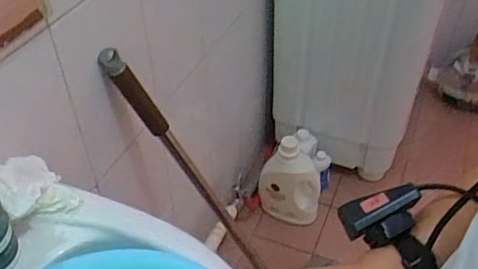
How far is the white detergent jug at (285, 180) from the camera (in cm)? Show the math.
Endpoints: (290, 135), (290, 224)
Actual span ≈ 27.5 cm
Span in pixels = 224 − 135 = 89 px
Focal length ≈ 500 px
Depth = focal length × actual span / span in pixels = 500 × 27.5 / 89 = 154.5 cm
